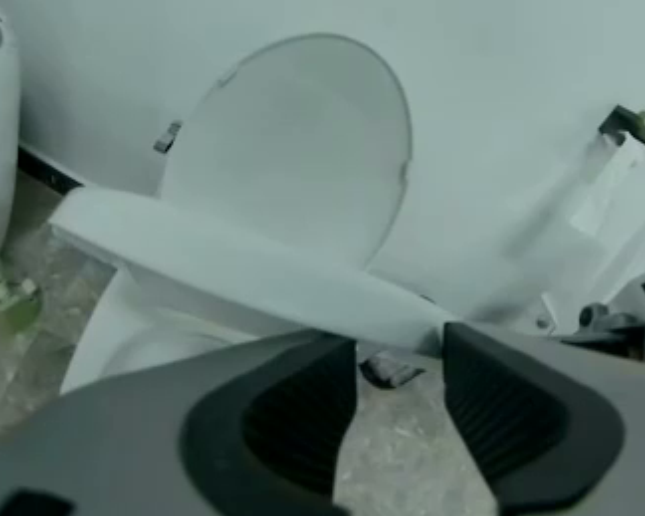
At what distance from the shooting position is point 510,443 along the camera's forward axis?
0.218 ft

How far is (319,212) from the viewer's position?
46.4 centimetres

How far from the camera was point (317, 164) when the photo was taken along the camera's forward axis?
42.5cm

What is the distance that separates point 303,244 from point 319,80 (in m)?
0.25

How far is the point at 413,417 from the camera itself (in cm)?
95.7

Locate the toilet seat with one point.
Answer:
[257,261]

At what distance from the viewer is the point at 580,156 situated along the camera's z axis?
63.8cm

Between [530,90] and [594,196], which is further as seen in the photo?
[594,196]

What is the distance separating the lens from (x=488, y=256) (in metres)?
0.92

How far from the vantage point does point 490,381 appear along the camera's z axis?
2.94 inches

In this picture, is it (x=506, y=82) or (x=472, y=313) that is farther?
(x=472, y=313)

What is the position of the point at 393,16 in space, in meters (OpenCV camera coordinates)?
(0.123, -0.483, 0.470)

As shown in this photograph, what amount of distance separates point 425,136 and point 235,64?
481 millimetres

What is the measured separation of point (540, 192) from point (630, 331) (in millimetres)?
796

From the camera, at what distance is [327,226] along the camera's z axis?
475 millimetres

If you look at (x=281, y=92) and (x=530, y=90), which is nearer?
(x=281, y=92)

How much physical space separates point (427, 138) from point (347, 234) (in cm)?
37.0

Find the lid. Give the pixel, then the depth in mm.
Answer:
(295, 142), 408 mm

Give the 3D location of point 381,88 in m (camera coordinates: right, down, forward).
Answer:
(0.074, -0.230, 0.363)
